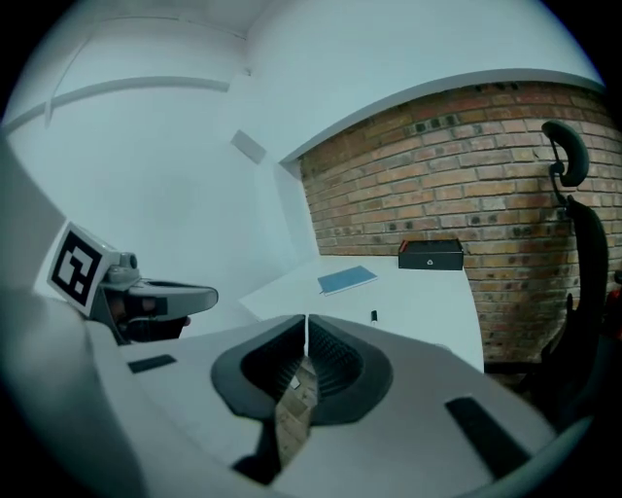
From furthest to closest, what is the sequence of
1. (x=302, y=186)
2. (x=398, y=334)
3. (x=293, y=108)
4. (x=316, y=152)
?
1. (x=302, y=186)
2. (x=316, y=152)
3. (x=293, y=108)
4. (x=398, y=334)

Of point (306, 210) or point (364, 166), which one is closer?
point (364, 166)

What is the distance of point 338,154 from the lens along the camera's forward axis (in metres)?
0.718

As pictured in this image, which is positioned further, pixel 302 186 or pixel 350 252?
pixel 302 186

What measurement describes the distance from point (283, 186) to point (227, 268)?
584mm

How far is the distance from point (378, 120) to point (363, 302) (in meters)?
0.776

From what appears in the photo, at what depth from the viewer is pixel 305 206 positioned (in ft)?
3.184

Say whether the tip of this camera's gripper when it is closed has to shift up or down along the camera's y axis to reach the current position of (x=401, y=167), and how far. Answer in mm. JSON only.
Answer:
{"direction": "up", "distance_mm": 394}

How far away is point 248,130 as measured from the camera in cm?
70.4

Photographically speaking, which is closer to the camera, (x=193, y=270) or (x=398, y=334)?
(x=398, y=334)

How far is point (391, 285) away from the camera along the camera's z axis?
452 millimetres

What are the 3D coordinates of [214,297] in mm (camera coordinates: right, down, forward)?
(-112, 61, 150)

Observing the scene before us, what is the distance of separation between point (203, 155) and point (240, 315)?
37.58 inches

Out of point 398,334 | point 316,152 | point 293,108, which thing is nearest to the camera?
point 398,334

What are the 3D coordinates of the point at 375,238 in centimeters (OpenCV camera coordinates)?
(34.3, -3.4, 72.3)

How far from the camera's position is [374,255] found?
2.463 ft

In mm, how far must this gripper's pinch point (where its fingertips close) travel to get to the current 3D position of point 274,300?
497

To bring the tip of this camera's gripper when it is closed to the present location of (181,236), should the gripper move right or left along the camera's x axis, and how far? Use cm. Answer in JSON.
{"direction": "left", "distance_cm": 62.3}

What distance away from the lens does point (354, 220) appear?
2.551 feet

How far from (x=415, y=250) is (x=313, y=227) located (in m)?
0.647

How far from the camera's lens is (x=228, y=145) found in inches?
29.25

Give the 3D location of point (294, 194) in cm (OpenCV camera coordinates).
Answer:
(-9.2, -33.1, 91.6)

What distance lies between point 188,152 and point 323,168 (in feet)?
2.561

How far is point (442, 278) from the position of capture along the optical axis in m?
0.381

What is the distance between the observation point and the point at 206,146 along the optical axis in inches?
25.79

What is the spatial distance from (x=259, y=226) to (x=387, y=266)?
2.429 ft

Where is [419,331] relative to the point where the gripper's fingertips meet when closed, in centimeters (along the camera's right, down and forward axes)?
(24.6, 13.4, 14.2)
